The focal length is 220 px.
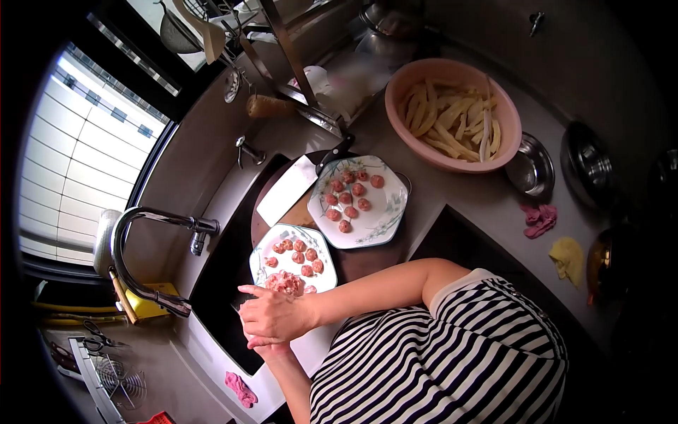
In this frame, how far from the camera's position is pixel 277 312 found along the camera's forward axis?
0.922ft

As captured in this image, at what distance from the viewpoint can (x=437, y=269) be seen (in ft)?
0.999

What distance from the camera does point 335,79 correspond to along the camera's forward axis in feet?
1.597

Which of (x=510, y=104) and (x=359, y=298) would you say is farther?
(x=510, y=104)

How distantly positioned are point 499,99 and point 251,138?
703 mm

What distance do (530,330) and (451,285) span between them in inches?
5.03

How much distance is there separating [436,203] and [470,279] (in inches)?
11.93

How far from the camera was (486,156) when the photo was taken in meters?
0.430

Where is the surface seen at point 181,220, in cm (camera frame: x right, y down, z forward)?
(-52.0, -0.3, 51.7)

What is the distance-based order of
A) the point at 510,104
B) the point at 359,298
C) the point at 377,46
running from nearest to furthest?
1. the point at 359,298
2. the point at 510,104
3. the point at 377,46

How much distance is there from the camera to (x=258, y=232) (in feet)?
1.669

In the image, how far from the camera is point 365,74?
0.476 m

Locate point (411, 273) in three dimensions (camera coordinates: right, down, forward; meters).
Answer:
(0.091, 0.079, 0.316)

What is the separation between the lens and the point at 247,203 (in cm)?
60.4

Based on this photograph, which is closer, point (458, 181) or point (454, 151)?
point (454, 151)

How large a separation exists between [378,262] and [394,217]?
0.103 m

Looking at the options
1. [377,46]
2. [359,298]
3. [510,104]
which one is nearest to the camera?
[359,298]

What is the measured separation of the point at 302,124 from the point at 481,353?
64.5 cm

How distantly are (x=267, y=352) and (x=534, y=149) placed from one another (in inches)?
30.38

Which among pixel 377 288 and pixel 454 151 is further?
pixel 454 151

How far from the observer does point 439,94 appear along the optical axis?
0.477 meters

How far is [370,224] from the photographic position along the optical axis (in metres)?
0.465

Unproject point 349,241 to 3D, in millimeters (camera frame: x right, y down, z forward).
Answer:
(-4, 41, 451)
